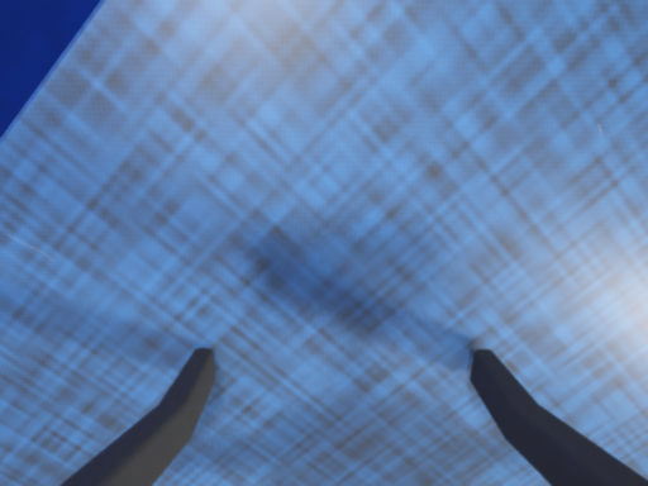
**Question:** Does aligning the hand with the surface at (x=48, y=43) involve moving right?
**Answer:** no

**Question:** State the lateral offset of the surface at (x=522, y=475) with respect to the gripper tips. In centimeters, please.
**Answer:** right 7.8 cm

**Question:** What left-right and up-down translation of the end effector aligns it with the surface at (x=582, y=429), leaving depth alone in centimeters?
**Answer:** right 9.9 cm and down 3.6 cm

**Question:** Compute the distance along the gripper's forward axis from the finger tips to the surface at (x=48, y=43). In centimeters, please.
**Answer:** around 21.8 cm

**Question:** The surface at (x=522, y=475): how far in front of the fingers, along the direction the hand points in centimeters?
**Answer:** around 0.5 cm

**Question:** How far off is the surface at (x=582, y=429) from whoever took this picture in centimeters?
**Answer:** around 15.1 cm

